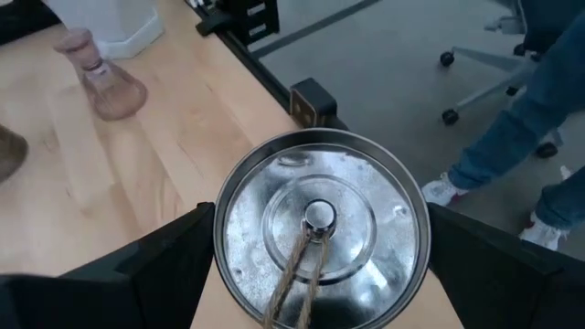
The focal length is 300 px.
(1) Is pixel <461, 186> more distant from the camera than 2000 millimeters?
(a) Yes
(b) No
Solution: b
(2) Depth reading at pixel <281, 172>?
(a) 119 millimeters
(b) 237 millimeters
(c) 474 millimeters
Solution: a
(3) Tell me if pixel <236, 274> is beyond 210 millimeters from the camera.
(a) Yes
(b) No
Solution: b
(4) For this image, determine the depth of pixel <25, 149>.
(a) 86 millimeters
(b) 217 millimeters
(c) 136 millimeters
(d) 345 millimeters
Solution: d
